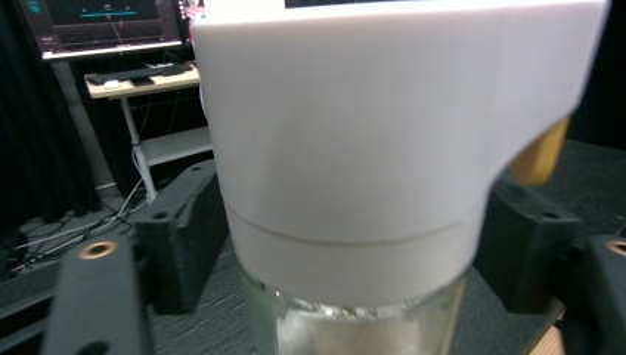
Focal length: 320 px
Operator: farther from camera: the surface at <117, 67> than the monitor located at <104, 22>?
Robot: Yes
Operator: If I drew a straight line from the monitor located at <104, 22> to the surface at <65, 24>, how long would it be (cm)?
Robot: 15.9cm
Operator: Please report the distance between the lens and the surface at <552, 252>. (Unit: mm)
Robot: 71mm
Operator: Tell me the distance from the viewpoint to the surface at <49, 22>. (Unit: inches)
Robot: 56.9in
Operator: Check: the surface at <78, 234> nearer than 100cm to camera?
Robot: No
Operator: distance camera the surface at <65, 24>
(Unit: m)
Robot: 1.485m
